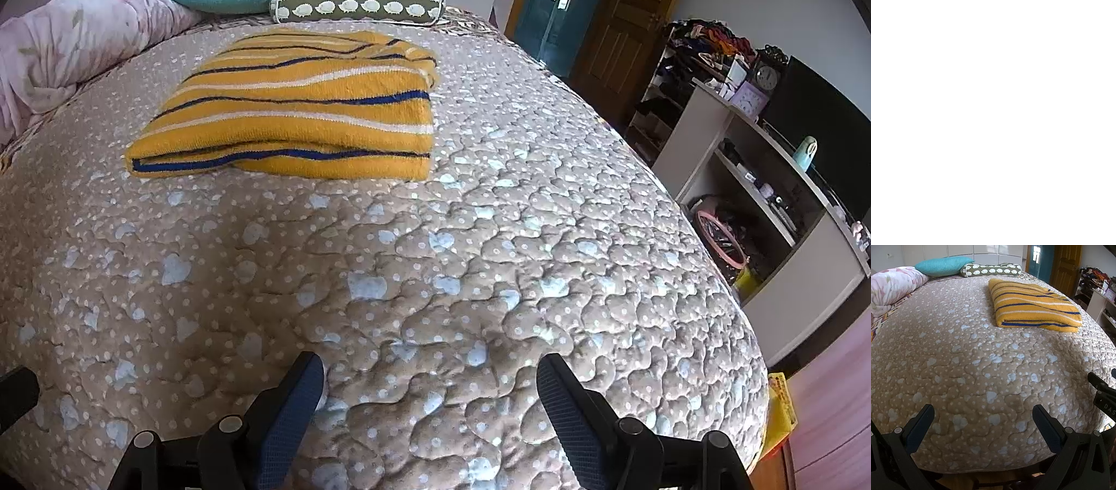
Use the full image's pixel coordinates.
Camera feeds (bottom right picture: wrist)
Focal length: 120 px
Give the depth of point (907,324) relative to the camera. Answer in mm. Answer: approximately 232 mm
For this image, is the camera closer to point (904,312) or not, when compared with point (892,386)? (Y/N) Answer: N
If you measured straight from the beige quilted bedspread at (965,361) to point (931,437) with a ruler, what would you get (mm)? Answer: approximately 111 mm
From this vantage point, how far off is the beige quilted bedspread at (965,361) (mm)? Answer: approximately 163 mm
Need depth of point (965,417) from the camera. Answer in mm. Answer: approximately 118 mm
